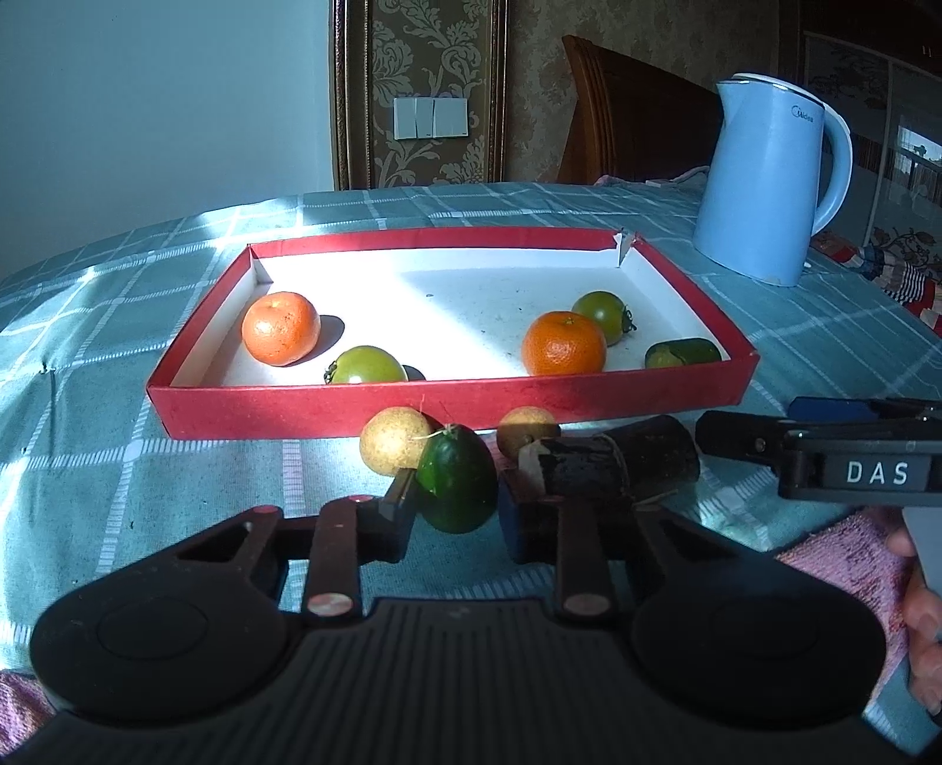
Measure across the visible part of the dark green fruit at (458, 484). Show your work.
True size ≈ 3.6 cm
Endpoints: (448, 424), (466, 532)
Size in pixels = sqrt((466 - 448)^2 + (532 - 424)^2) = 109 px
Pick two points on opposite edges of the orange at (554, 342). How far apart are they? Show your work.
True size ≈ 4.2 cm
Endpoints: (522, 344), (605, 341)
Size in pixels = sqrt((605 - 522)^2 + (344 - 341)^2) = 83 px
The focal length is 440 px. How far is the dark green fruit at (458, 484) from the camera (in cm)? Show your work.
Distance from the camera = focal length * true size / size in pixels = 440 * 3.6 / 109 = 14.5 cm
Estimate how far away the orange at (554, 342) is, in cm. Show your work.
Distance from the camera = focal length * true size / size in pixels = 440 * 4.2 / 83 = 22.3 cm
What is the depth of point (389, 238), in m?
0.328
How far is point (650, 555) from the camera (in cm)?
7.2
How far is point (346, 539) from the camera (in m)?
0.081
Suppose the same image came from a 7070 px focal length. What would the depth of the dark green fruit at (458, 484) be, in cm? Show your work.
Distance from the camera = focal length * true size / size in pixels = 7070 * 3.6 / 109 = 233.5 cm
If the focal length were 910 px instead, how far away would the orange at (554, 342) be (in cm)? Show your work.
Distance from the camera = focal length * true size / size in pixels = 910 * 4.2 / 83 = 46.0 cm
